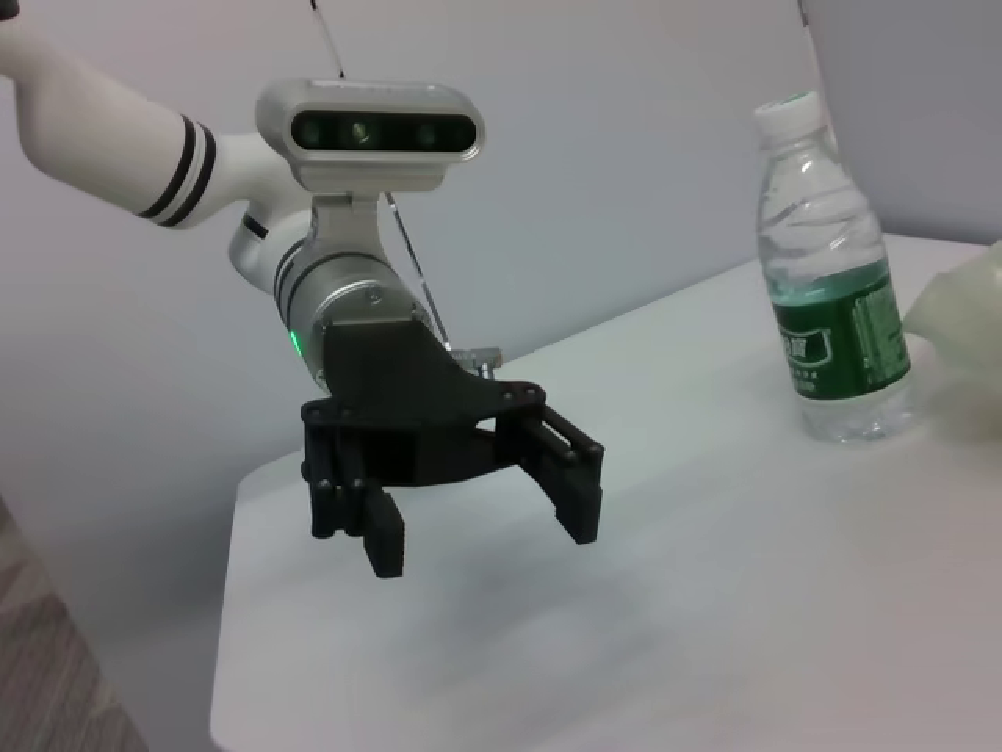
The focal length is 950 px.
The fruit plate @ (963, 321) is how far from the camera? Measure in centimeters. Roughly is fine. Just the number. 50
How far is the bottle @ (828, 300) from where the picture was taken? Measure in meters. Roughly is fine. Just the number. 0.47
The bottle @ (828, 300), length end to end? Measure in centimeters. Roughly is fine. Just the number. 18
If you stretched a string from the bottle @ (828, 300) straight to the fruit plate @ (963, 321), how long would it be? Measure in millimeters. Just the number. 84
